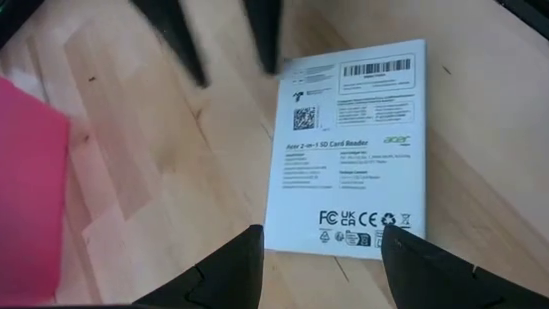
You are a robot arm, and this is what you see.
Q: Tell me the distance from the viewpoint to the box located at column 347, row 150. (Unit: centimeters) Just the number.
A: 16.9
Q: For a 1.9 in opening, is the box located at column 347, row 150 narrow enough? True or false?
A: False
